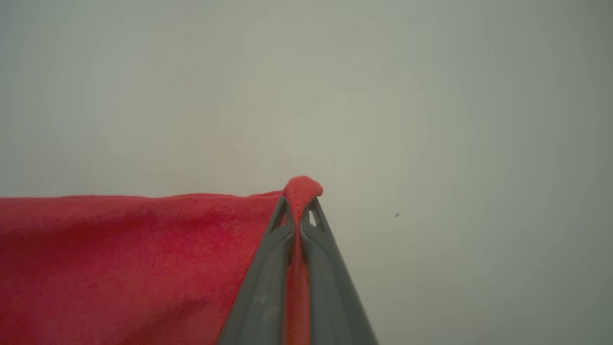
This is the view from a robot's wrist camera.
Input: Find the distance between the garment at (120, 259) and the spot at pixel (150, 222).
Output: 1.2 in.
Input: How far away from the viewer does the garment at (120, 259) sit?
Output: 5.7 in.
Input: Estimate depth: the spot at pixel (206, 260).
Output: 5.8 in.
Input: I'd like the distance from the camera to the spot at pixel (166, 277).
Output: 5.7 in.
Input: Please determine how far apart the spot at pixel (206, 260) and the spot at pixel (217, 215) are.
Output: 1.1 in.
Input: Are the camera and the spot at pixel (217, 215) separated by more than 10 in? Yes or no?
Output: No.
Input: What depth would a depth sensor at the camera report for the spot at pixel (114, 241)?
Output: 5.8 in.
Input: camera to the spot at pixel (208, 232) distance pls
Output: 6.0 in.
